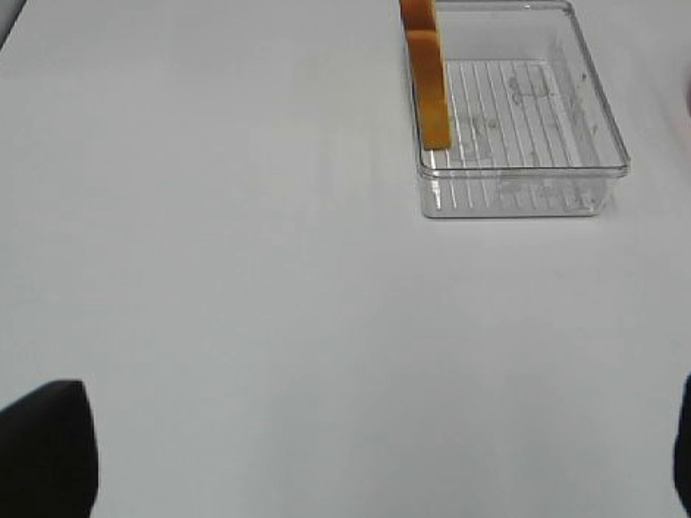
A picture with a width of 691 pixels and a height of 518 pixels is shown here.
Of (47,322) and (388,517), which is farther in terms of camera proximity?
(47,322)

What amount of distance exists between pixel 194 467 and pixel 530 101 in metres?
0.363

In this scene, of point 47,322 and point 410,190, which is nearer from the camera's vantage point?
point 47,322

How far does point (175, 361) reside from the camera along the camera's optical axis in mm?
413

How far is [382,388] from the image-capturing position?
1.316 ft

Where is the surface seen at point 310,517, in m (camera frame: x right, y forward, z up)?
(-0.017, 0.358, -0.125)

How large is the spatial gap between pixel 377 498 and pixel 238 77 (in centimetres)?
35.1

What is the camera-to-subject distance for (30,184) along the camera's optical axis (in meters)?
0.500

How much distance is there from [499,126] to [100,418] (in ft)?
1.106

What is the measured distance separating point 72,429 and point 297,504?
0.870 feet

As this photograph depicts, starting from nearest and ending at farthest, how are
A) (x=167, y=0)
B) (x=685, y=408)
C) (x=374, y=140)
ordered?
(x=685, y=408), (x=374, y=140), (x=167, y=0)

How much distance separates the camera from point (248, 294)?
0.442 meters

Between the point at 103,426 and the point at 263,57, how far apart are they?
0.325m

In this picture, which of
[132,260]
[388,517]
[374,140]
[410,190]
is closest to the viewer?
[388,517]

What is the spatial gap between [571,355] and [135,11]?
1.520ft

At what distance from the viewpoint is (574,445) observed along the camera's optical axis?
14.91 inches

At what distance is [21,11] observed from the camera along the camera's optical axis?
2.111 ft

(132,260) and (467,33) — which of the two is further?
(467,33)

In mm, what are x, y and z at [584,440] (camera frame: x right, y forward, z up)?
(126, 380, -96)

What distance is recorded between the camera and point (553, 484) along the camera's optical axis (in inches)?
14.39

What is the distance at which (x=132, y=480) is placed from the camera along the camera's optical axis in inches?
14.61

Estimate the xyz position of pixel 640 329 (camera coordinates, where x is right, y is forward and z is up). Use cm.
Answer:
(17.5, 42.3, -4.2)

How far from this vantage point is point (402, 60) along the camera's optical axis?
0.588 meters
